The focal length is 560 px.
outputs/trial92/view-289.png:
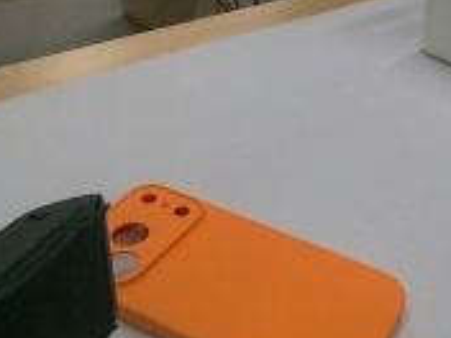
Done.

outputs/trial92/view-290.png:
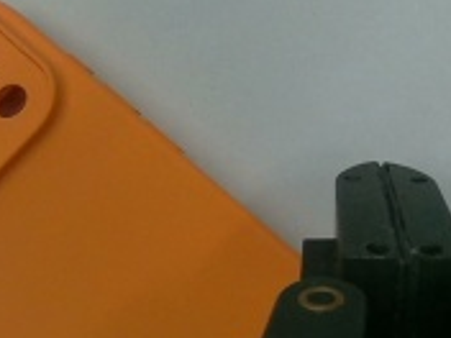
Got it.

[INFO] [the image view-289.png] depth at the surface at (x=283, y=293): 24.0 cm
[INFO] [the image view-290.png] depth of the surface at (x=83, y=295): 10.1 cm
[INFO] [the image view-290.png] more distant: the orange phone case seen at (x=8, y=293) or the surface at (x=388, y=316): the orange phone case seen at (x=8, y=293)
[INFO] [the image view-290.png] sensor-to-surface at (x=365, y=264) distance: 7.1 cm
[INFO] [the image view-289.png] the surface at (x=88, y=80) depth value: 43.1 cm
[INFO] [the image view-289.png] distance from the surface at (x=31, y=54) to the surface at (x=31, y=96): 159.4 cm
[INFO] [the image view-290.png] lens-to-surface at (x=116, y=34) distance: 14.4 cm
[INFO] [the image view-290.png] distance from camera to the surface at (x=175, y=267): 10.1 cm
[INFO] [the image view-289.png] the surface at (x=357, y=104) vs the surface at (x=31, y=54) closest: the surface at (x=357, y=104)
